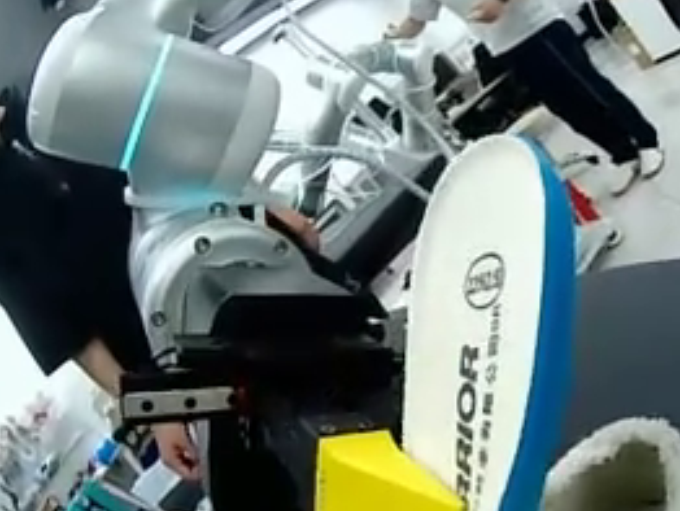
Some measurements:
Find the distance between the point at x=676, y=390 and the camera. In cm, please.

18.8 centimeters.

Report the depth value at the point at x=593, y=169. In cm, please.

262.1 centimeters.

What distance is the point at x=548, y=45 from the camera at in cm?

202.5 centimeters.

